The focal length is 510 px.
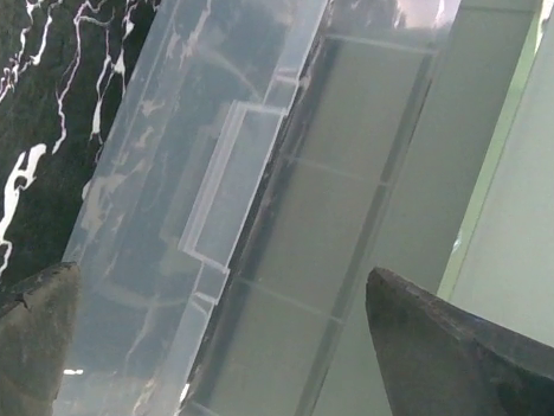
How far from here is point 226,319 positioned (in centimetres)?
45.3

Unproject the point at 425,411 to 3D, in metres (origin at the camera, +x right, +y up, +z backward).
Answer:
(0.030, -0.042, -0.107)

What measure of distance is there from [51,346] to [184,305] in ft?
0.879

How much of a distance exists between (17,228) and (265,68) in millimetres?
226

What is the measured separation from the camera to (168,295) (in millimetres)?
364

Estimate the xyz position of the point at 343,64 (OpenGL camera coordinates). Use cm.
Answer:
(6.0, 13.2, -47.9)

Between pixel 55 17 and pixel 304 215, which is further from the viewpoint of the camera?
pixel 304 215

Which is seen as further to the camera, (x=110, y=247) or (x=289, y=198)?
(x=289, y=198)

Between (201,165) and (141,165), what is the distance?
0.201 feet

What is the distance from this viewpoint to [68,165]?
0.252m

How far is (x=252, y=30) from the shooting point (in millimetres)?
362

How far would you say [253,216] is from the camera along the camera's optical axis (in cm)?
45.1

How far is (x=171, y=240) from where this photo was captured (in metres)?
0.348

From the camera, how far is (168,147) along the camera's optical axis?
0.318m

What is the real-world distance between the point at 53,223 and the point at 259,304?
0.765 feet

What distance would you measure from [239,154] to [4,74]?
0.205 metres

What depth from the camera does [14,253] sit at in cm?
23.8

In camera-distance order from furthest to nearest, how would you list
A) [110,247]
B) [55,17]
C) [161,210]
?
[161,210] > [110,247] > [55,17]

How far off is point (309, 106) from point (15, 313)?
1.291ft

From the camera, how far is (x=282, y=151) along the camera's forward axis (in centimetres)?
45.5

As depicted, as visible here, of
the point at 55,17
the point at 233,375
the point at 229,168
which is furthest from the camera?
the point at 233,375

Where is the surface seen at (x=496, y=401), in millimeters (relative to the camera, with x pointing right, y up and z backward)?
(33, -29, -80)

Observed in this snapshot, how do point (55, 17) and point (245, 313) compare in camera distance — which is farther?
point (245, 313)
